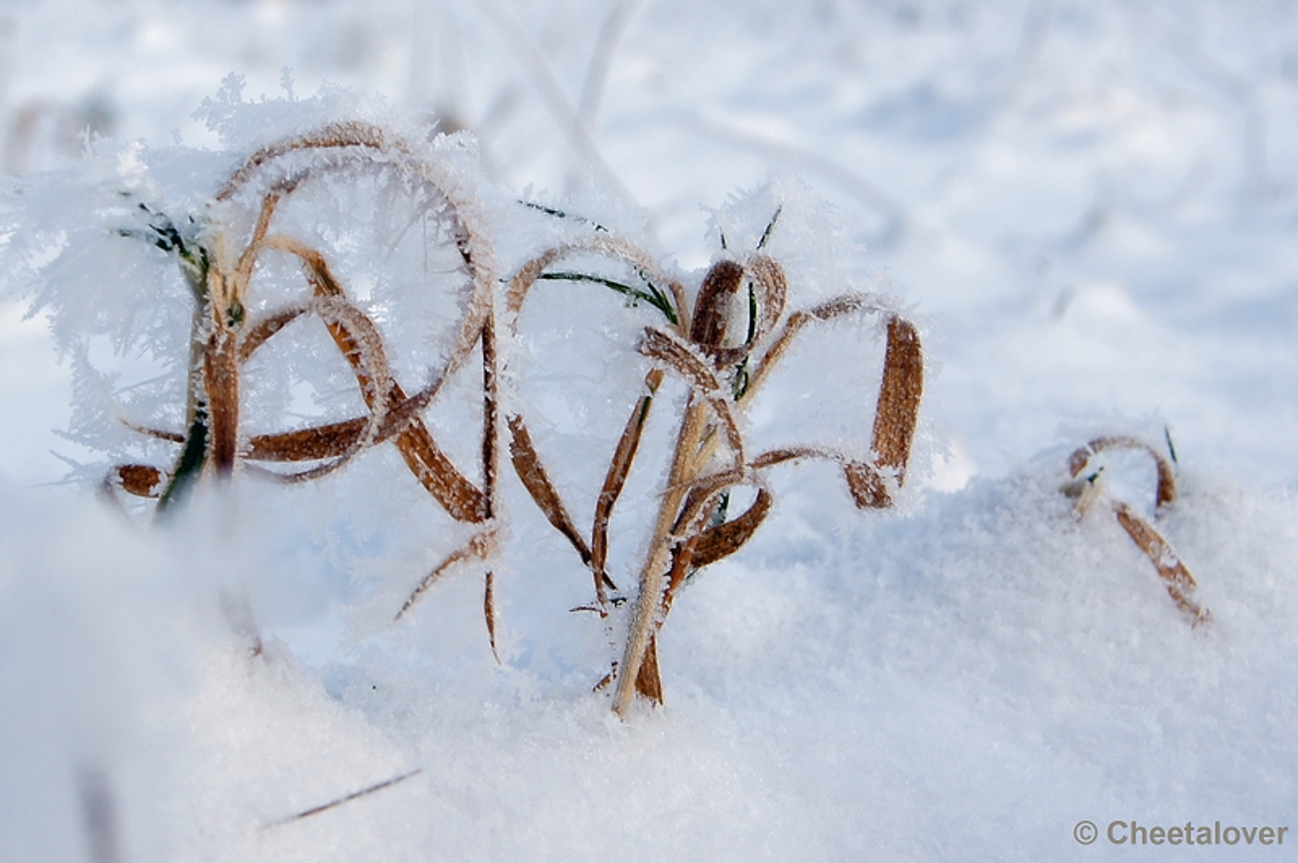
So how far away from us is the ice-coated stem seen at (x=659, y=552) in this picture? Give it in meters.
=> The ice-coated stem seen at (x=659, y=552) has a depth from the camera of 0.176 m.
What's the camera's distance to the frosted plant seen at (x=349, y=356)? Give it in meters.
=> The frosted plant seen at (x=349, y=356) lies at roughly 0.162 m from the camera.
How much distance separates the camera from the twig? Give it in meters.
=> The camera is separated from the twig by 0.153 m.
Depth of the spot at pixel (x=886, y=644) from the viewer? Give it in meters.
=> The spot at pixel (x=886, y=644) is at a depth of 0.225 m.
Tell me the distance from the viewpoint to the spot at pixel (x=283, y=114). Give it in meters.
=> From the lens, the spot at pixel (x=283, y=114) is about 0.160 m away.
